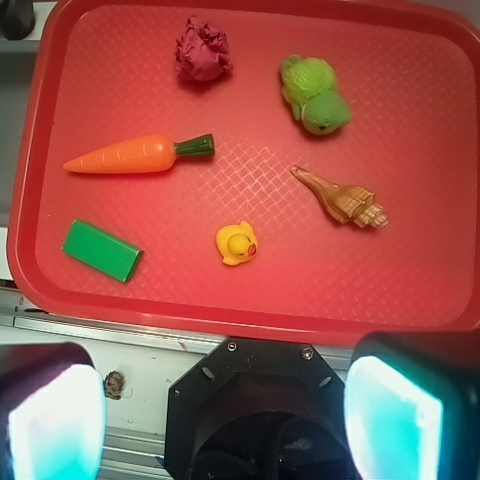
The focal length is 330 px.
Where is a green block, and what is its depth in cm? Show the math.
Position in the image: (102, 251)
Opposite edges: (68, 234), (134, 268)
Size in pixels = √((134 − 68)² + (268 − 234)²) = 74 px
Real size ≈ 6.3 cm
Depth = focal length × real size ÷ size in pixels = 330 × 6.3 ÷ 74 = 28.1 cm
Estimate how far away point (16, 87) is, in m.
0.31
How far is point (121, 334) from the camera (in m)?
0.28
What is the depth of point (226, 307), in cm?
27.5
